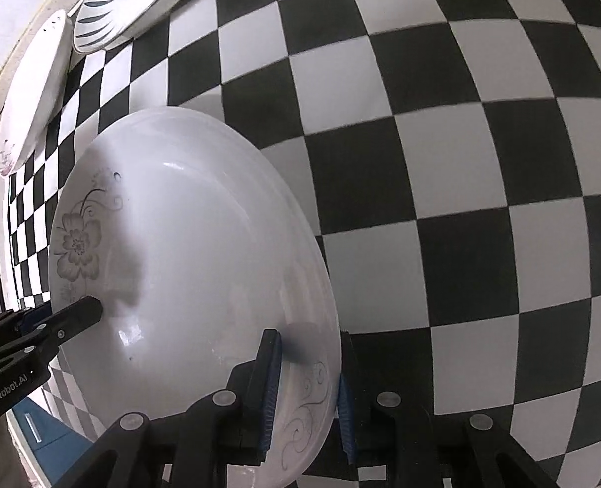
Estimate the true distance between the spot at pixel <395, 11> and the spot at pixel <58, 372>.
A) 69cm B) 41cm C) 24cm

B)

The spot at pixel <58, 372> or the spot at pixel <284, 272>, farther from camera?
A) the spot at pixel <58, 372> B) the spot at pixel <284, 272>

A)

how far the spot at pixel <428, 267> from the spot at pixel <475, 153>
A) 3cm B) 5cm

B)

